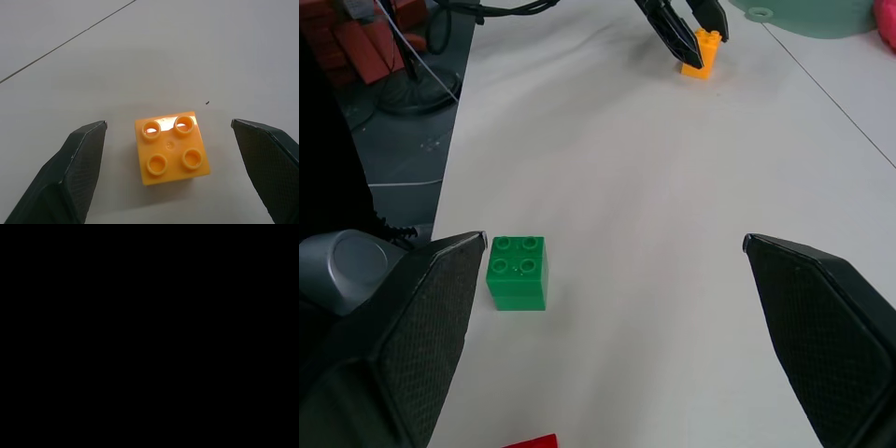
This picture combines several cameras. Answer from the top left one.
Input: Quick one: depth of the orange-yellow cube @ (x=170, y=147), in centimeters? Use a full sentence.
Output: The orange-yellow cube @ (x=170, y=147) appears at a camera distance of 9.8 cm.
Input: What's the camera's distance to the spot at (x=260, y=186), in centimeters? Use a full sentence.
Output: Measured from the camera, the spot at (x=260, y=186) is 7.6 cm away.
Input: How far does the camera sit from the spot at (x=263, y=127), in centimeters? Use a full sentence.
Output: The camera is separated from the spot at (x=263, y=127) by 7.9 cm.
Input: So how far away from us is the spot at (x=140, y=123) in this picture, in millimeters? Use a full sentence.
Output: The spot at (x=140, y=123) is at a depth of 104 mm.
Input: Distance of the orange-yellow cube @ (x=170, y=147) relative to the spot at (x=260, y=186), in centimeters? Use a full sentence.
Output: distance from the spot at (x=260, y=186) to the orange-yellow cube @ (x=170, y=147) is roughly 4.3 cm
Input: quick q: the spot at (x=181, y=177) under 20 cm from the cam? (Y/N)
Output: Y
